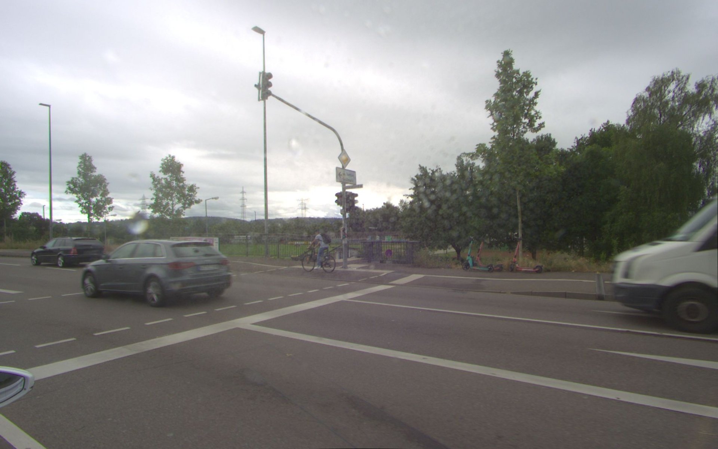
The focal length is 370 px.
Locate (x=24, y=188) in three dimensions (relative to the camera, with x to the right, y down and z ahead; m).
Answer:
(-33.86, -4.16, 37.11)

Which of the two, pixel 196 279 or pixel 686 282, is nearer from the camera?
pixel 686 282

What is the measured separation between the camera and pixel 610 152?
138ft

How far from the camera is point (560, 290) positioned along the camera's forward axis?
9.37 m

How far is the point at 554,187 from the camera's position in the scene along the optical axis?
114 ft

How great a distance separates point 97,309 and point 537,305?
30.8ft

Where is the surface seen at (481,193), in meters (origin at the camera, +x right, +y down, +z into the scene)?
(13.03, -3.88, 39.12)

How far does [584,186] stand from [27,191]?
2280 inches

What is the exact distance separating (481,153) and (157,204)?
21595 mm

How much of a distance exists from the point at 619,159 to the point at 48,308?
40.9m

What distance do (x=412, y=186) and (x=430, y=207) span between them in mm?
3696

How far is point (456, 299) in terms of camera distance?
876 centimetres

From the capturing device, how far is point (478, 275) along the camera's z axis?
12.9 m

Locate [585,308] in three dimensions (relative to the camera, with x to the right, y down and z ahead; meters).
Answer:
(4.75, 1.56, 7.72)

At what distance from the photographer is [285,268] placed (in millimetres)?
16281

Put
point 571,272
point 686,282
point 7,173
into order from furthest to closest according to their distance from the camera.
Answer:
1. point 7,173
2. point 571,272
3. point 686,282

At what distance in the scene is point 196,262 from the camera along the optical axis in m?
7.71

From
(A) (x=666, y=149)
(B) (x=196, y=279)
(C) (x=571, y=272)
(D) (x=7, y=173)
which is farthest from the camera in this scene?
(D) (x=7, y=173)

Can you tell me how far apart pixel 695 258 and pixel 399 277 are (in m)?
8.20

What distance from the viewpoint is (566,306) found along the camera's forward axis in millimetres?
7863

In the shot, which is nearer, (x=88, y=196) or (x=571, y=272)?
(x=571, y=272)

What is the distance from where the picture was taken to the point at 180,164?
2652 centimetres

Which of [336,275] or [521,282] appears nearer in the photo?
[521,282]
